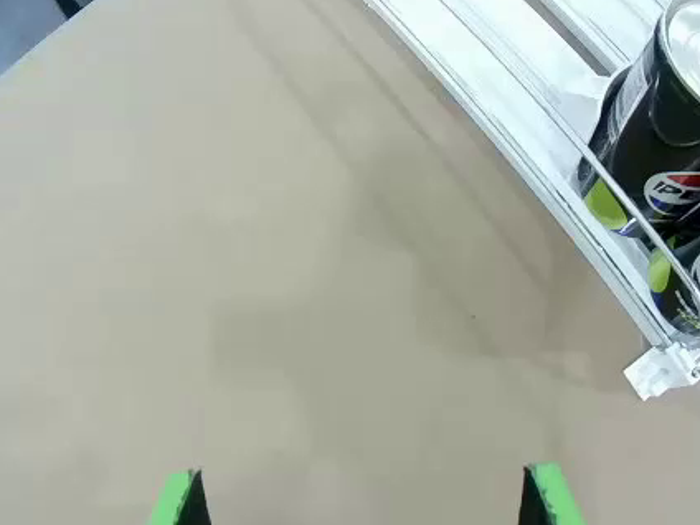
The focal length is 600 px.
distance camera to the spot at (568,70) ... 10.8 inches
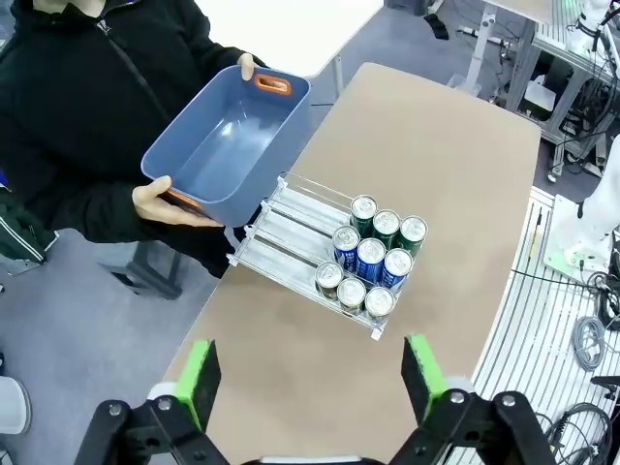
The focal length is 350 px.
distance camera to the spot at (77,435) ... 56.3 inches
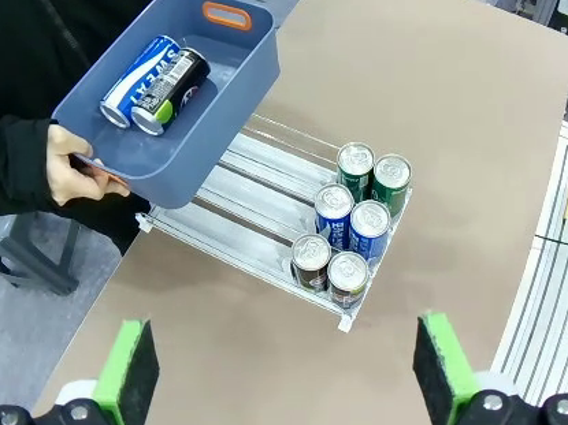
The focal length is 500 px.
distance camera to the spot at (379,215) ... 24.7 inches
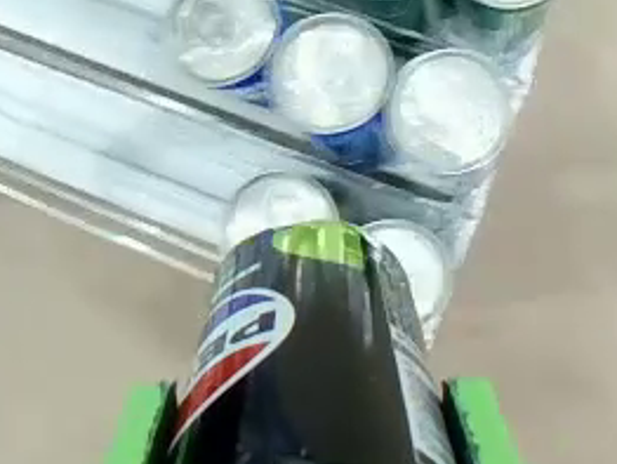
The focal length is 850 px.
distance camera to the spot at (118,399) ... 20.8 inches
